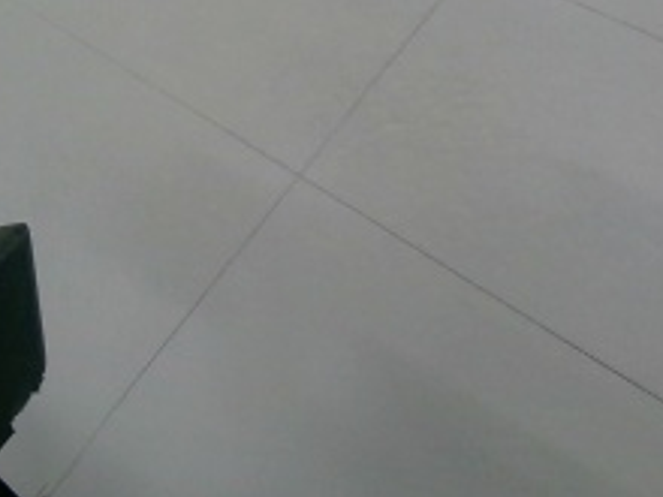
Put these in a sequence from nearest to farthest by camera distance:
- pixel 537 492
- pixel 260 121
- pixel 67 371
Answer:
pixel 537 492 → pixel 67 371 → pixel 260 121

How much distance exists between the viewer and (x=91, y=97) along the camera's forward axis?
0.201 metres

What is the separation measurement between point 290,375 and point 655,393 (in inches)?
3.35

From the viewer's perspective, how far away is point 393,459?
0.511 feet

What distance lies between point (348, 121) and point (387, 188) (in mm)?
24

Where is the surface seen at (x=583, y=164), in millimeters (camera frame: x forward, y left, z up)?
(177, -67, 23)

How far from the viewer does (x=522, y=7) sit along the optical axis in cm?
19.6

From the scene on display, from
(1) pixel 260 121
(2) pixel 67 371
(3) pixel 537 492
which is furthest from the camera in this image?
(1) pixel 260 121

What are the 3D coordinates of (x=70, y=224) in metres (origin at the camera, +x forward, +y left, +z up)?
(0.186, 0.076, 0.007)

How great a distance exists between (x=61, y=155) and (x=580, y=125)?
0.151m

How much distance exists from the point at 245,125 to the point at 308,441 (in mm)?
91

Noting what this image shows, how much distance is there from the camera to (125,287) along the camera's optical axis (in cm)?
17.7

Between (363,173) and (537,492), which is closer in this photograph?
(537,492)

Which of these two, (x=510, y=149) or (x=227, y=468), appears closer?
(x=227, y=468)

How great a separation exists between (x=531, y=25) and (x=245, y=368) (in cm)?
12.9

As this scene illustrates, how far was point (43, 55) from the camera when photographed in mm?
209

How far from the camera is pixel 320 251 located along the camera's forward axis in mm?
175

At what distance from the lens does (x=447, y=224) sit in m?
0.175

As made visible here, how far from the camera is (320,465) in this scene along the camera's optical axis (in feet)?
0.515

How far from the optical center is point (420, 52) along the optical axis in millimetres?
194

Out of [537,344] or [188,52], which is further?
[188,52]

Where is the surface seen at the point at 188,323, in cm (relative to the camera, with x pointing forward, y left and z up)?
(17.2, 3.8, -2.0)

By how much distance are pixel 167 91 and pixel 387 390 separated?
0.111 metres
